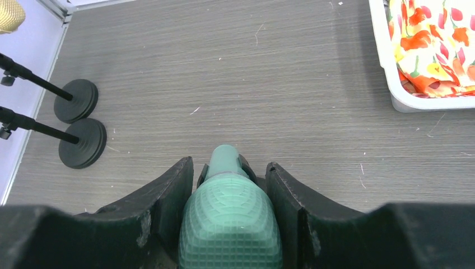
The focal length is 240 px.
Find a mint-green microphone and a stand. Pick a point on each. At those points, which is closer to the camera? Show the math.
Mint-green microphone: pixel (229, 236), depth ≈ 9.2 cm
Stand: pixel (78, 95), depth ≈ 55.1 cm
Compare the depths: 9.2 < 55.1
Closer to the camera: mint-green microphone
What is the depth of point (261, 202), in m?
0.107
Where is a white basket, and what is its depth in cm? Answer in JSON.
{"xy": [408, 103], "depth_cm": 28.5}
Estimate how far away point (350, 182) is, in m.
0.367
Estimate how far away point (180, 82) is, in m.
0.510
